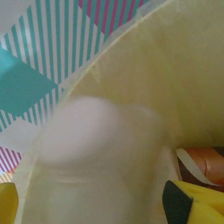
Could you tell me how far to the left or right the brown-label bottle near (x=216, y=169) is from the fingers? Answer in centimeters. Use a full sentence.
The horizontal offset in the image from the tool tip to the brown-label bottle near (x=216, y=169) is 14.5 centimeters to the right.
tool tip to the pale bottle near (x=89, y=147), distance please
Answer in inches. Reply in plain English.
Straight-line range from the fingertips to the pale bottle near (x=89, y=147): 2.7 inches.
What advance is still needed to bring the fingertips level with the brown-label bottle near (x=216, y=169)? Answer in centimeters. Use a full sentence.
Along where the gripper points, the separation between its tips and the brown-label bottle near (x=216, y=169) is 10.7 centimeters.
